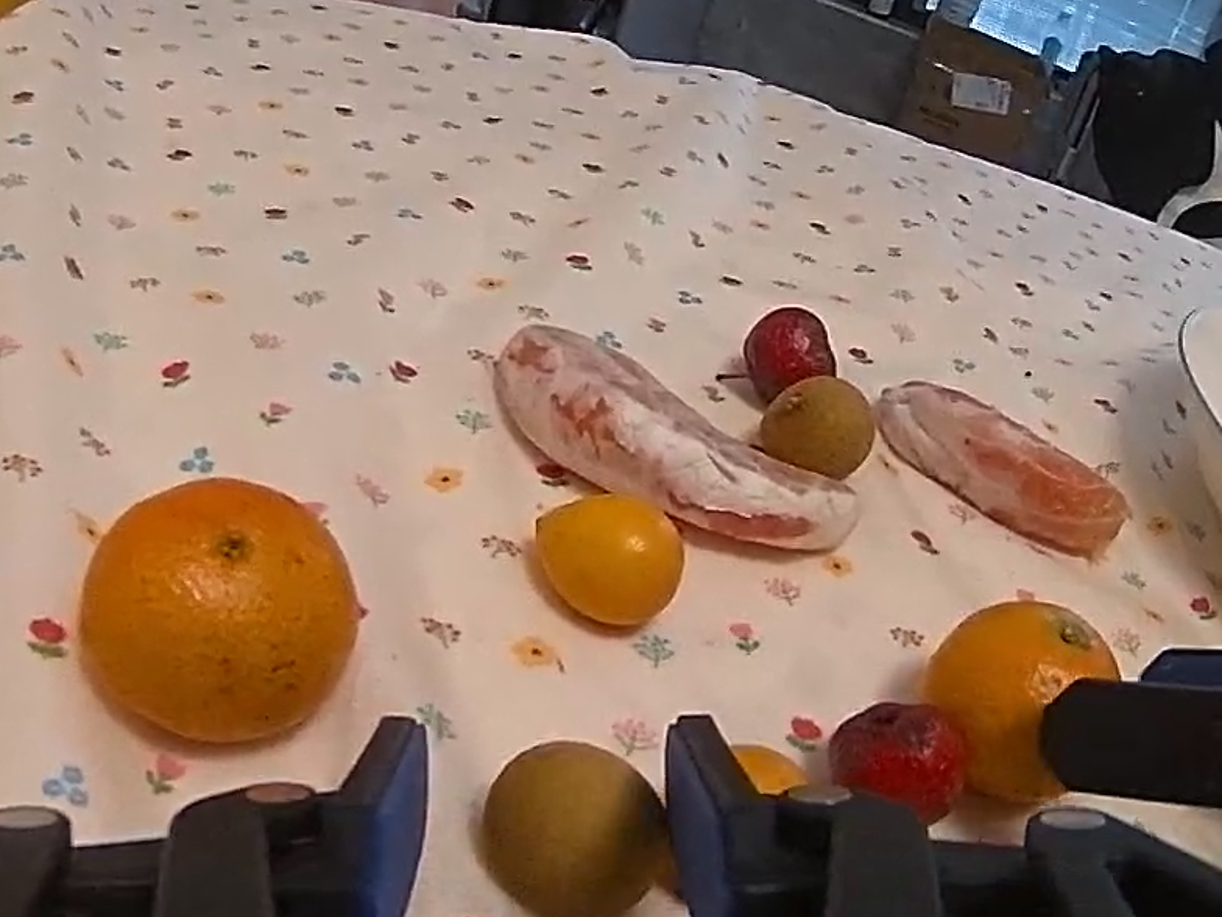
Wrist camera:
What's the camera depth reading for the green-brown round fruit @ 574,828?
Approx. 15.9 cm.
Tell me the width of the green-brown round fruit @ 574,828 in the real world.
Approx. 2.8 cm.
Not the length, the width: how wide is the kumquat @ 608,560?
Approx. 2.9 cm.
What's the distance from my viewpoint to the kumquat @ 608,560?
Approx. 21.2 cm.
